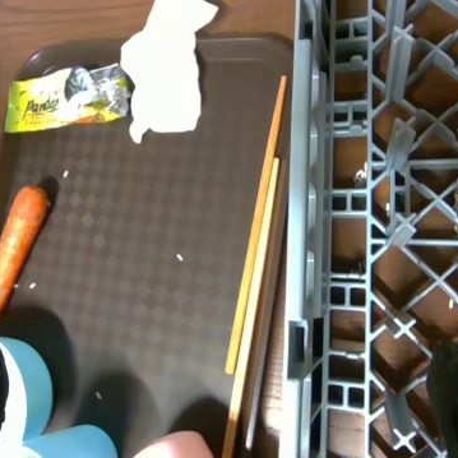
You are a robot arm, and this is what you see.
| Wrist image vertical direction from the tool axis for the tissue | Up |
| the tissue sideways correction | 54 mm left |
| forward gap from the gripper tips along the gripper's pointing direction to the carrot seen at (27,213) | 275 mm |
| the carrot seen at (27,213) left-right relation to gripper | Left |
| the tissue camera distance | 359 mm |
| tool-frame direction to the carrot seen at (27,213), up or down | Down |
